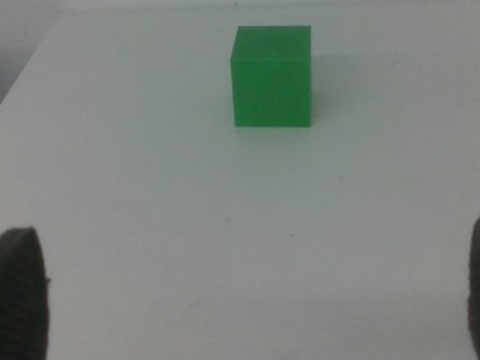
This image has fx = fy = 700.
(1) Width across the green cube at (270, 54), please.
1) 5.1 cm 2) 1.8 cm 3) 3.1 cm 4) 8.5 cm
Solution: 1)
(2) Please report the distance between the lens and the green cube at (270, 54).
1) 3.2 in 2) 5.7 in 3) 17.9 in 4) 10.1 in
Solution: 3)
